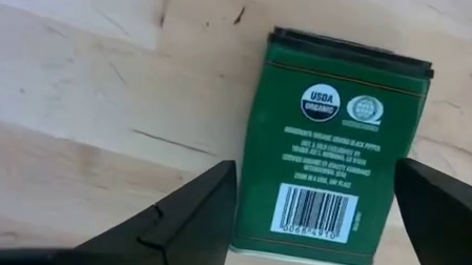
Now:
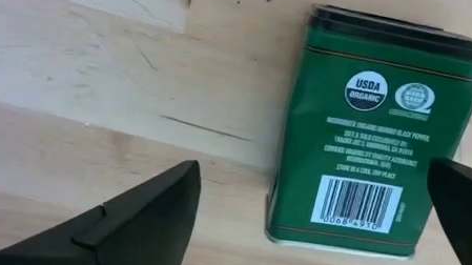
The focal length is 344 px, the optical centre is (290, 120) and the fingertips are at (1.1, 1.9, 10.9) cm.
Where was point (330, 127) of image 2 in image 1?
[287, 136]
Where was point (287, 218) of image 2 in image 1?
[248, 227]
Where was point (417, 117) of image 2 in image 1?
[368, 128]
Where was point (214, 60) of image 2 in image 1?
[183, 76]
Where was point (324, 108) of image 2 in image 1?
[282, 119]
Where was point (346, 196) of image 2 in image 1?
[304, 204]
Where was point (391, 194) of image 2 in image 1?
[347, 202]
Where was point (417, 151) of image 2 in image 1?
[370, 161]
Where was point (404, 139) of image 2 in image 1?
[357, 149]
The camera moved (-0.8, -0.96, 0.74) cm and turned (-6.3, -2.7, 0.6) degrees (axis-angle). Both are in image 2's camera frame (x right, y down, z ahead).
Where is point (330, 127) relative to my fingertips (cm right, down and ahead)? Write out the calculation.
Match in image 1: (287, 136)
Lens distortion: small
Without the rotation = (287, 136) rotated by (6.3, 2.7, -0.6) degrees = (303, 98)
Shift in y = 98 - 127 = -29 px
Pixels from centre = 98 - 120 = -22 px
Depth = (focal length × move down - pixels from centre × move ahead) / shift = (344 × (-0.96) - (-22) × 0.74) / (-29) = (-330.24 - (-16.28)) / (-29) = -313.96 / (-29) = 10.8 cm
Right of the camera = (x - centre x) × depth / focal length = (330 - 290) × 10.8 / 344 = 1.3 cm
Down from the camera = (y - centre y) × depth / focal length = (127 - 120) × 10.8 / 344 = 0.2 cm
From the fingertips = (right, down, depth) - fingertips = (1.3, 0.2, 10.8) - (1.1, 1.9, 10.9) = (0.2, -1.7, -0.1) cm
Would closing now pinch that exact spot? maybe
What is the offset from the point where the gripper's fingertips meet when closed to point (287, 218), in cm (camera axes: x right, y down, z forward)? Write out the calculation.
Match in image 1: (248, 227)
Lens distortion: small
Without the rotation = (248, 227) rotated by (6.3, 2.7, -0.6) degrees = (266, 187)
Shift in y = 187 - 218 = -31 px
Pixels from centre = 187 - 120 = 67 px
Depth = (focal length × move down - pixels from centre × move ahead) / shift = (344 × (-0.96) - 67 × 0.74) / (-31) = (-330.24 - 49.58) / (-31) = -379.82 / (-31) = 12.3 cm
Right of the camera = (x - centre x) × depth / focal length = (287 - 290) × 12.3 / 344 = -0.1 cm
Down from the camera = (y - centre y) × depth / focal length = (218 - 120) × 12.3 / 344 = 3.5 cm
From the fingertips = (right, down, depth) - fingertips = (-0.1, 3.5, 12.3) - (1.1, 1.9, 10.9) = (-1.2, 1.6, 1.4) cm
Would closing now pinch that exact spot? no
